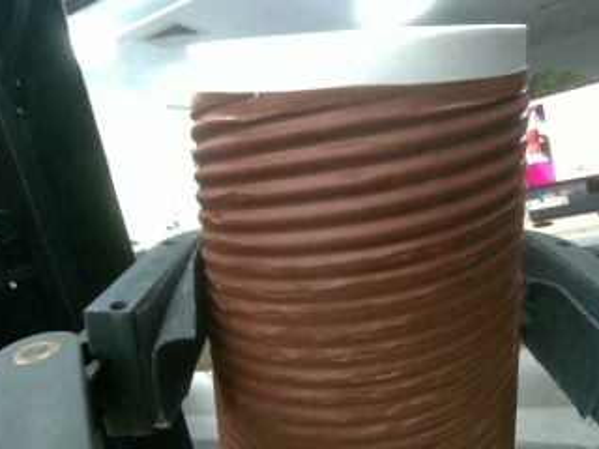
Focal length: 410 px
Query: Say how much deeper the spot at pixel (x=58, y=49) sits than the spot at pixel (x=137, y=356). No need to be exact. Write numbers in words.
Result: one hundred twenty-two centimetres
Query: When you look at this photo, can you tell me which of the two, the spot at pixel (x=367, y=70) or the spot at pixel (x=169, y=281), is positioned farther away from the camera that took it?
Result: the spot at pixel (x=169, y=281)
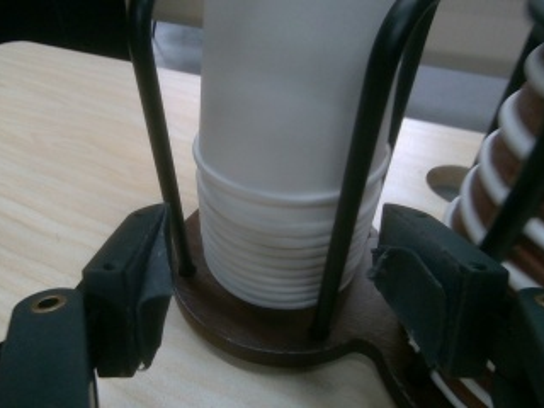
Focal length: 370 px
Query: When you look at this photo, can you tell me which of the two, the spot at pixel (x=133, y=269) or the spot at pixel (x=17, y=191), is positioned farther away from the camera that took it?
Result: the spot at pixel (x=17, y=191)
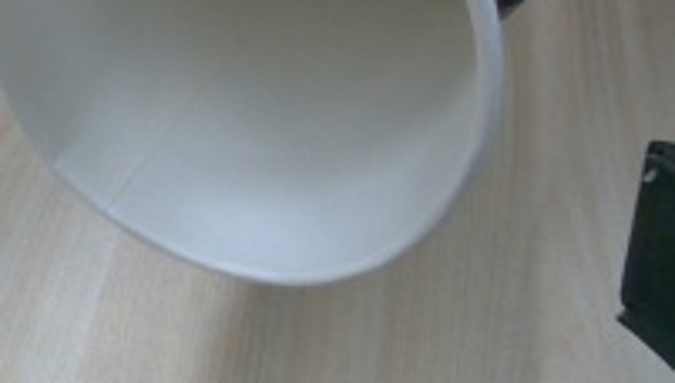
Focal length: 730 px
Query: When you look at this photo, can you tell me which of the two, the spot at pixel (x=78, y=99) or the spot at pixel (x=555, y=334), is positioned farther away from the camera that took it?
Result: the spot at pixel (x=555, y=334)
